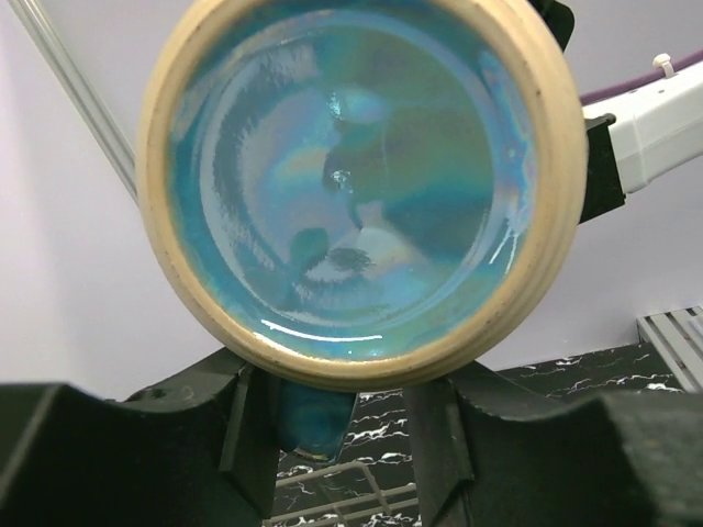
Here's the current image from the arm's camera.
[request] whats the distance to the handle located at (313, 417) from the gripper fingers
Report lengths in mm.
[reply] 55 millimeters
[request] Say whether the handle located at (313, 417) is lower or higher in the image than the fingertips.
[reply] lower
